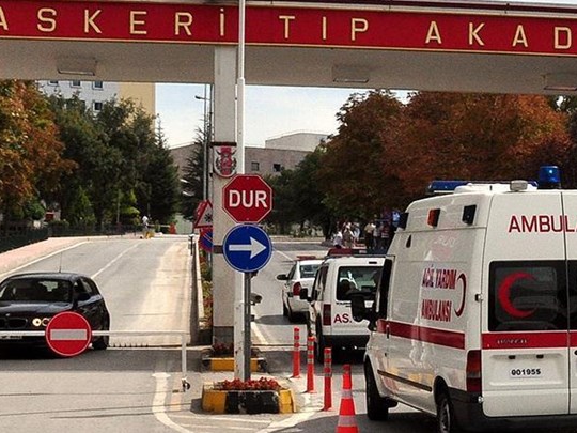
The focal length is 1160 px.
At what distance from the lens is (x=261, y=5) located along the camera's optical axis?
768 inches

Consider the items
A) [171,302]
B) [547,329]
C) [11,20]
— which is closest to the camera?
[547,329]

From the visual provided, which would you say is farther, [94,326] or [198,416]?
[94,326]

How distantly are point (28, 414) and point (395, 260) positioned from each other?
4818 millimetres

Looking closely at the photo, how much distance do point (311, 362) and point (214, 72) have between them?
7.20 m

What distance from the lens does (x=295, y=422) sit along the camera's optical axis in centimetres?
1270

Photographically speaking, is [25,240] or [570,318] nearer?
[570,318]

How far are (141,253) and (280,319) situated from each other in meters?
35.2

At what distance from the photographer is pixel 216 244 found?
19.1 meters

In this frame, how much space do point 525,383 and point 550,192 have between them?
1.62 metres

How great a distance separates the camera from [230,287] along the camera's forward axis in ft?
64.3

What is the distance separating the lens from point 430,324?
410 inches

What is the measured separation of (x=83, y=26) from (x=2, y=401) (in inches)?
282

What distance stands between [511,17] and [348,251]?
703 cm

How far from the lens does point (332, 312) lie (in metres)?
19.1

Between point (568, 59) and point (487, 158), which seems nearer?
point (568, 59)

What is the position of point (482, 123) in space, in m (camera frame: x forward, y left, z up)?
(41.77, -6.98, 3.35)

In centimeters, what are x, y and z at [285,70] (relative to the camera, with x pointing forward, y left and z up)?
(2216, 5, 280)

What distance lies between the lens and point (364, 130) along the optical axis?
2348 inches

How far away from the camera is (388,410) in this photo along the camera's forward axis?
44.3ft

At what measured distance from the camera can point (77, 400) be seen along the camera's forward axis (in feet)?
48.7

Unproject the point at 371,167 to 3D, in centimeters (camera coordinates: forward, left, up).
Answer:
(5857, -419, 249)

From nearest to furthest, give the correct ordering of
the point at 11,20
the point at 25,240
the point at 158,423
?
1. the point at 158,423
2. the point at 11,20
3. the point at 25,240
